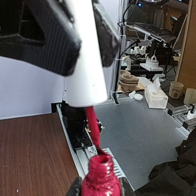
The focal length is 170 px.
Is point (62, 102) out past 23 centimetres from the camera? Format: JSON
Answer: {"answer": true}
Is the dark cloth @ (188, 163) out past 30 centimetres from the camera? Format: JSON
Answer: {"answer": true}
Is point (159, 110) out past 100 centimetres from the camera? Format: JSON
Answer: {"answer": false}
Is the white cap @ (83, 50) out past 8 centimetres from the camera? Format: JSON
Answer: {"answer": false}
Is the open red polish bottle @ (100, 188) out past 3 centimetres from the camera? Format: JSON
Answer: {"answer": true}
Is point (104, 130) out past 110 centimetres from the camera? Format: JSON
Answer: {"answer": false}
